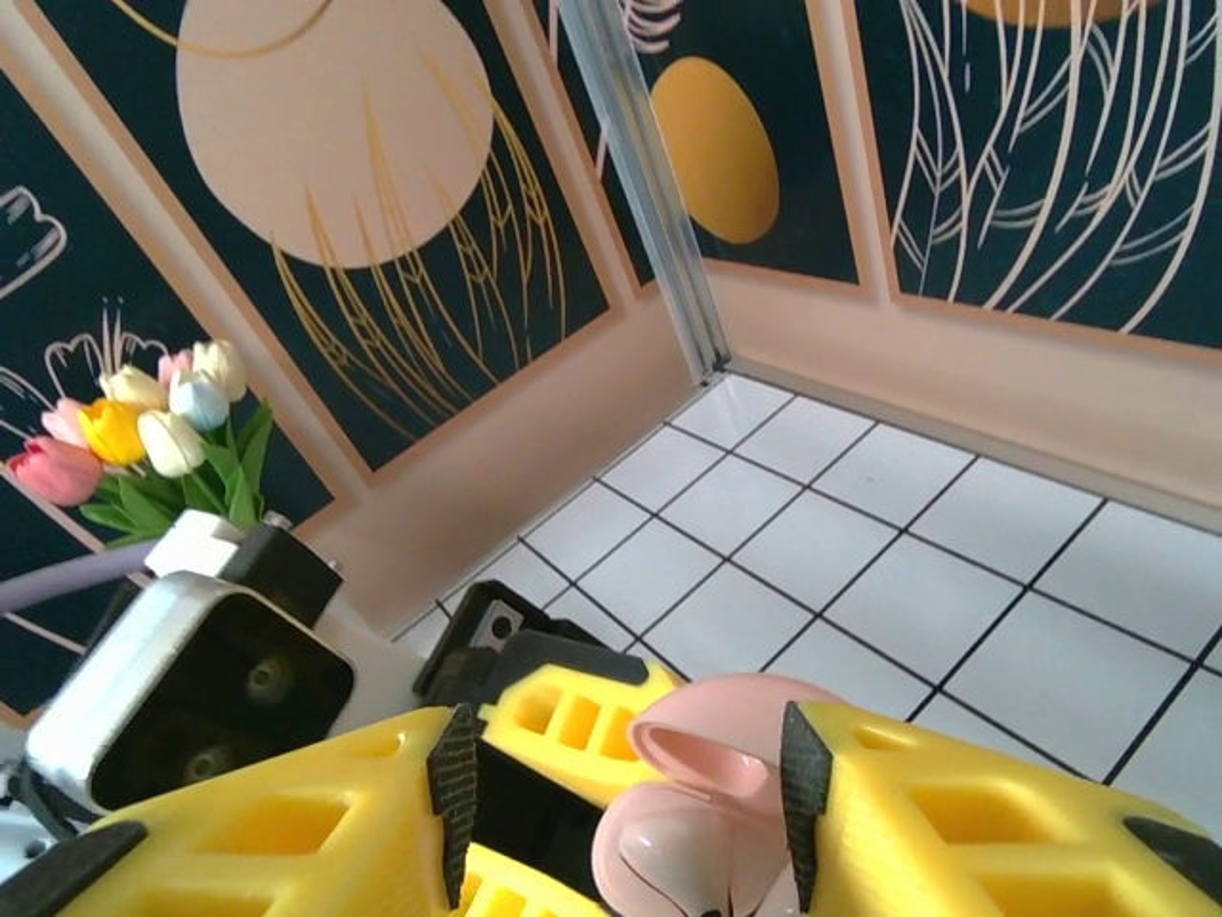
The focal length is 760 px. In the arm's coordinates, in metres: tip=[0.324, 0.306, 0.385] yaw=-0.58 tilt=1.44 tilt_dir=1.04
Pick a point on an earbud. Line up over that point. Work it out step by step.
Earbud: at (676, 851)
Going straight down, the gripper lands at: (708, 884)
Error right in the picture ≈ -0.004 m
Error up in the picture ≈ 0.004 m
Picture right, in the arm's axes = (cos(yaw), sin(yaw)) = (cos(-0.58), sin(-0.58)) = (0.836, -0.548)
Picture up, in the arm's axes = (-sin(yaw), cos(yaw)) = (0.548, 0.836)
Move = error right × picture right + error up × picture up = -0.004 × (0.836, -0.548) + 0.004 × (0.548, 0.836) = (-0.001, 0.006) m
Target = tip + move = (0.324, 0.306) + (-0.001, 0.006) = (0.323, 0.312) m
Length of the move = √((-0.001)² + 0.006²) = 0.006 m
Lined up to begin with (within 0.02 m)? 0.006 < 0.02, so yes
